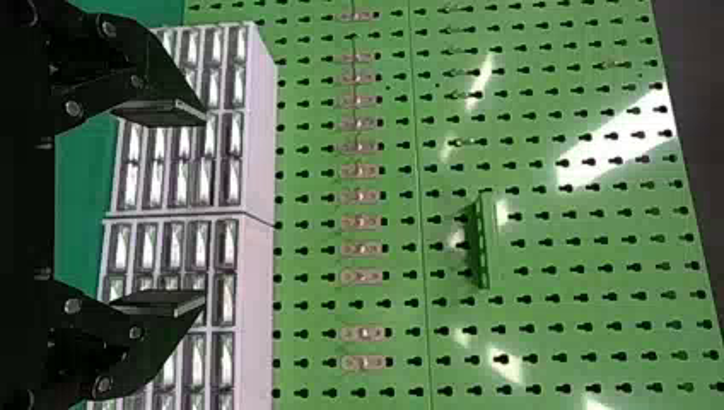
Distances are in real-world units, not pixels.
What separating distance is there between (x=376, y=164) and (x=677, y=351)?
609mm

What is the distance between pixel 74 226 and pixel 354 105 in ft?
1.665

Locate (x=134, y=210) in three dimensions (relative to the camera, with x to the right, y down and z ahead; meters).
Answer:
(-0.354, 0.004, 0.564)

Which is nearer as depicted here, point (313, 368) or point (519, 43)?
point (313, 368)

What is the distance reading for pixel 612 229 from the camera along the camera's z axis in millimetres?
664

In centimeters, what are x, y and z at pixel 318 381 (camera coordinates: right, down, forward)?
(-7.9, 30.3, 64.2)

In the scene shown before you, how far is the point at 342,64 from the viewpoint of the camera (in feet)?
2.506

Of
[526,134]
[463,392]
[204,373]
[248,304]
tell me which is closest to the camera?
[204,373]

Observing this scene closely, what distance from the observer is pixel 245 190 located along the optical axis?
22.19 inches

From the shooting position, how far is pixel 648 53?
0.726 m

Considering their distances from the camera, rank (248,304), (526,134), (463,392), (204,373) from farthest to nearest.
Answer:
1. (526,134)
2. (463,392)
3. (248,304)
4. (204,373)

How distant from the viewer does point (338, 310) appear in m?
0.665

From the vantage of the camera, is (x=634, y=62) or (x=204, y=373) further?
(x=634, y=62)

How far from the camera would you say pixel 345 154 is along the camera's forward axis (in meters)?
0.723

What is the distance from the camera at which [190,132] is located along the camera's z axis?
1.913 feet

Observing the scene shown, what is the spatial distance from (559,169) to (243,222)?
573 millimetres

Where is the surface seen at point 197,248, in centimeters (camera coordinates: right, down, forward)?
(-24.1, 5.8, 53.3)

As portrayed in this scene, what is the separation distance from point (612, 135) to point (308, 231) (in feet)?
2.021

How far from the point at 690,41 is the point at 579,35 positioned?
35.4cm

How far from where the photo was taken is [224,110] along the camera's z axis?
0.591 meters

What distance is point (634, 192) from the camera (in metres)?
0.675

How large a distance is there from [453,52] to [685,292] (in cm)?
61.4
